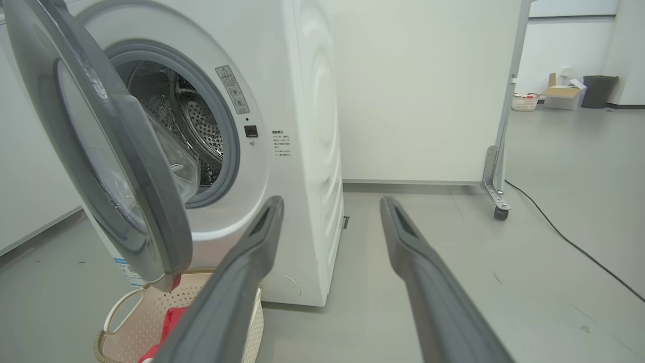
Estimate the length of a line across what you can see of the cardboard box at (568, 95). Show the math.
Real span ≈ 34.9 cm
Opposite edges: (547, 89), (582, 99)
Span in the image = √((582 - 547)² + (99 - 89)²) = 36 px
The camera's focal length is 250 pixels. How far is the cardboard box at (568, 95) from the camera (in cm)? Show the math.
Depth = focal length × real span / span in the image = 250 × 34.9 / 36 = 242.4 cm
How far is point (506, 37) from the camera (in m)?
0.755
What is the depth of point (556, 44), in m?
2.541
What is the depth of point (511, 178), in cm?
116.1
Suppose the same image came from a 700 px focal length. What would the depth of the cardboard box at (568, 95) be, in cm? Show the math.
Depth = focal length × real span / span in the image = 700 × 34.9 / 36 = 678.6 cm
